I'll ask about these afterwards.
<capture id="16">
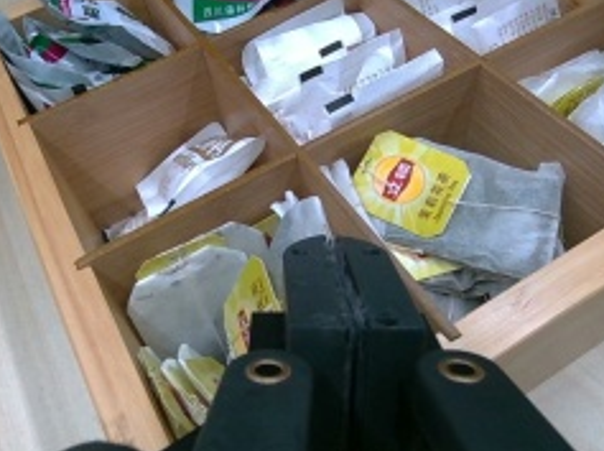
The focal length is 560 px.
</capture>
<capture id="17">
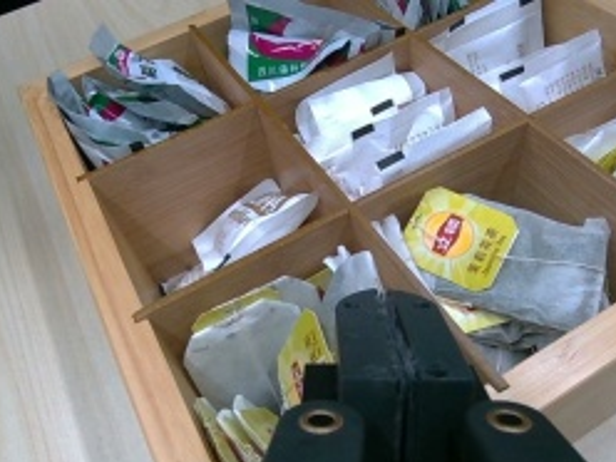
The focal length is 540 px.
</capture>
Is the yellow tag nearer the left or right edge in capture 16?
right
